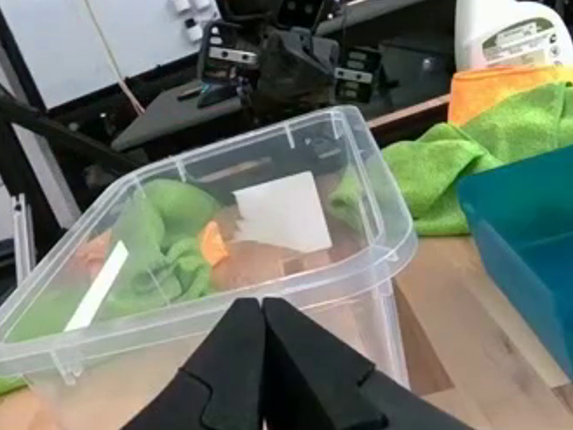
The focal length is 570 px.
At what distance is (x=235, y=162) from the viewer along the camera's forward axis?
1.392 ft

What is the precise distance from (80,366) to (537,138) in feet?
1.56

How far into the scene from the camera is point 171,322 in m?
0.19

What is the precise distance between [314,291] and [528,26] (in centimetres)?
54.8

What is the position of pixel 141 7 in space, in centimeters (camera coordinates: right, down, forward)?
(-85.7, -122.7, 329.8)

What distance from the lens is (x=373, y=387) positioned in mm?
72

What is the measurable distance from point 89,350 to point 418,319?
274mm

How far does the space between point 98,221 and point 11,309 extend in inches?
4.89

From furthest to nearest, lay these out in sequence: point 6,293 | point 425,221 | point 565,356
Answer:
point 6,293 > point 425,221 > point 565,356

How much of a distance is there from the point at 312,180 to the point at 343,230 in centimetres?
4.8

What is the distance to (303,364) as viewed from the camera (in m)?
0.08

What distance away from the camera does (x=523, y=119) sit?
1.839 feet

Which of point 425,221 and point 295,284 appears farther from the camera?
point 425,221

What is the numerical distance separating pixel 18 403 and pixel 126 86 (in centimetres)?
318.9

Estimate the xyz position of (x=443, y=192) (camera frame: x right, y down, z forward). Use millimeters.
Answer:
(137, -20, 527)

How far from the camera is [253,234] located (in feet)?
1.44

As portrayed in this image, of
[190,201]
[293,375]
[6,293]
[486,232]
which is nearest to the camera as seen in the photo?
[293,375]

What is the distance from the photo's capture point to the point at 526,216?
458 mm

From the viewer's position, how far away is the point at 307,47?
21.22 inches

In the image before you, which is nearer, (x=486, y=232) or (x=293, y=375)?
(x=293, y=375)

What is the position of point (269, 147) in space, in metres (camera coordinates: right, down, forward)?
(-0.014, -0.050, 0.420)

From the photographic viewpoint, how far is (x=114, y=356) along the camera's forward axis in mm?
202

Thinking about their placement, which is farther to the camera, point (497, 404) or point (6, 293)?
point (6, 293)
